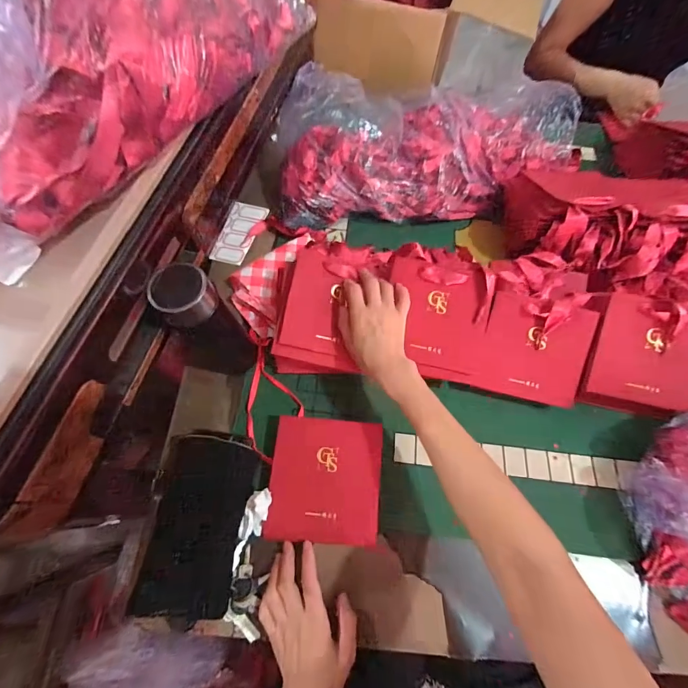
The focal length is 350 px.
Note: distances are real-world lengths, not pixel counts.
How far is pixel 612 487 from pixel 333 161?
0.64 metres

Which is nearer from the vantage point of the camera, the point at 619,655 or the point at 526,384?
the point at 619,655

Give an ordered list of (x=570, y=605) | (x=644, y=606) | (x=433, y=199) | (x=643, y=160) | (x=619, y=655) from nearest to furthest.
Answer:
(x=619, y=655)
(x=570, y=605)
(x=644, y=606)
(x=433, y=199)
(x=643, y=160)

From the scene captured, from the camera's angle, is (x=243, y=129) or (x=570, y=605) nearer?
(x=570, y=605)

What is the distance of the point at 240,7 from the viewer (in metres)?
0.36

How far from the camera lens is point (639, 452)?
463 millimetres

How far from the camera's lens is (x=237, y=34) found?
35.0cm

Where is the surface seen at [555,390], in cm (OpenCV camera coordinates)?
(29.4, 6.5, 48.5)

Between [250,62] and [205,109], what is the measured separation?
101 mm

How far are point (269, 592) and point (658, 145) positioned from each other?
990mm

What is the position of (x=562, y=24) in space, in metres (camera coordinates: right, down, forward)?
(0.502, -0.733, 0.801)

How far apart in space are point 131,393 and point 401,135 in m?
0.61

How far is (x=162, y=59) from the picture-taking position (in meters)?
0.27

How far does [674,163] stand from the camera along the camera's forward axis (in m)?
0.64

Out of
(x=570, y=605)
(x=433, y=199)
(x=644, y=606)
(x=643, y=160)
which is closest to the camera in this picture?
(x=570, y=605)

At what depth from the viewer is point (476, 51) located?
5.478 feet

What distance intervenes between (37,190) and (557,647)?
501 mm

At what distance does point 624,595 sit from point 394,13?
3.314ft

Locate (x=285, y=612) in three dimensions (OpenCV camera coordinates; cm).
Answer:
(-6.6, 30.3, 39.4)

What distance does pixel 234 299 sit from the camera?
570 mm

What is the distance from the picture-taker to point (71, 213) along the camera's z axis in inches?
10.68

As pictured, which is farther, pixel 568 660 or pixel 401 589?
pixel 401 589

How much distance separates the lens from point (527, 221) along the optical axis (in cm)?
58.3
